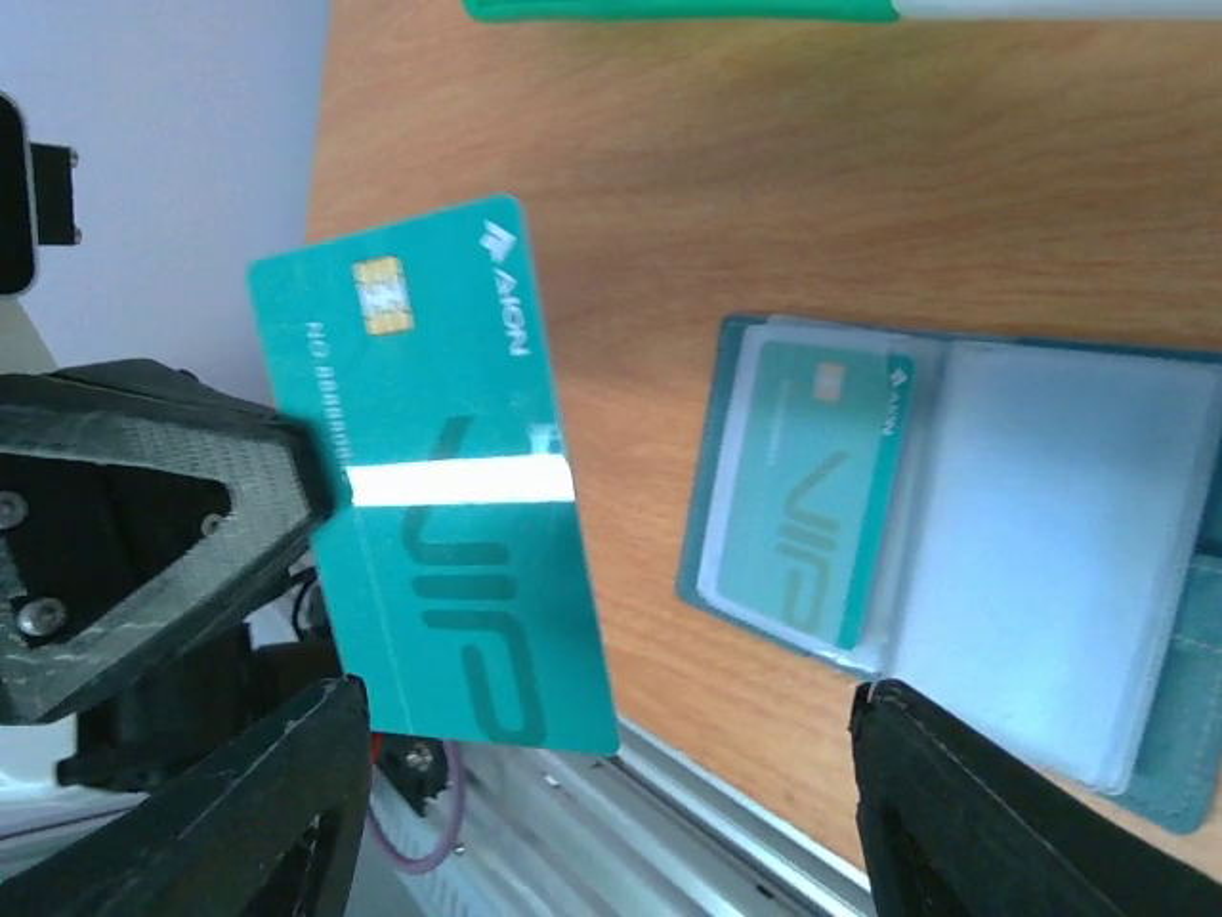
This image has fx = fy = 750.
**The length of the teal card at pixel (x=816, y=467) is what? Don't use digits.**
Three inches

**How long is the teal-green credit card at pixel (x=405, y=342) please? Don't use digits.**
Three inches

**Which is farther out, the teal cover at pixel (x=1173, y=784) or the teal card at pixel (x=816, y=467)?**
The teal card

